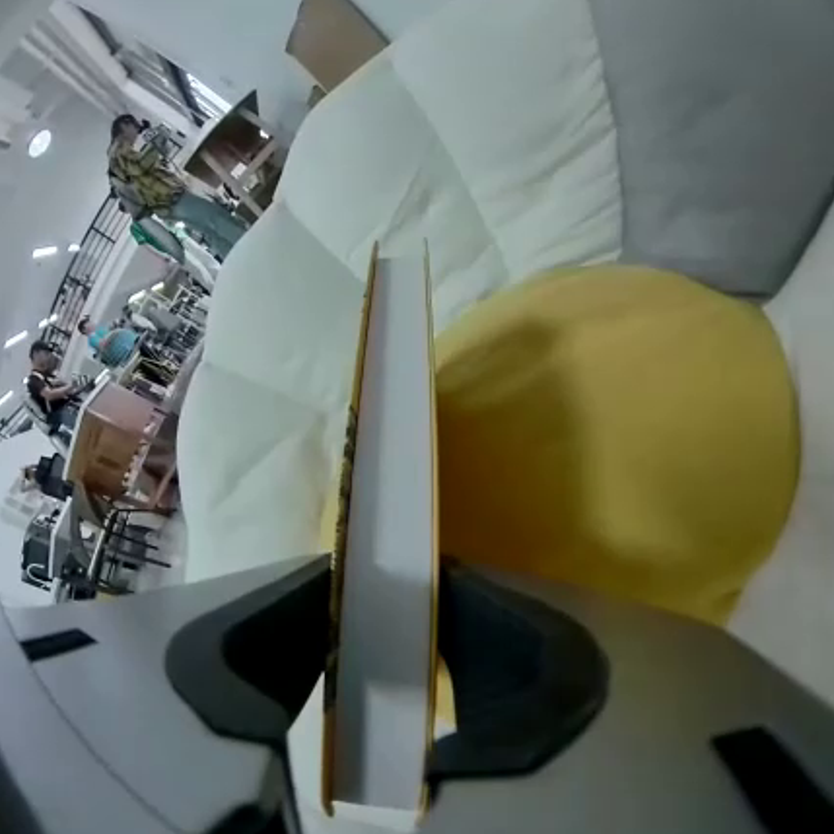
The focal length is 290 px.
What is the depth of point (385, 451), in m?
0.101
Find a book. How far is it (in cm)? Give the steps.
Pixel: (383, 549)
Edge pixels: (337, 530), (436, 536)
Size in the image = sqrt((436 - 337)**2 + (536 - 530)**2) = 99 px
Real size ~ 3.3 cm
Depth = focal length * real size / size in the image = 290 * 3.3 / 99 = 9.7 cm
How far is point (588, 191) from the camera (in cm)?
19.6
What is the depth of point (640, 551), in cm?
10.9
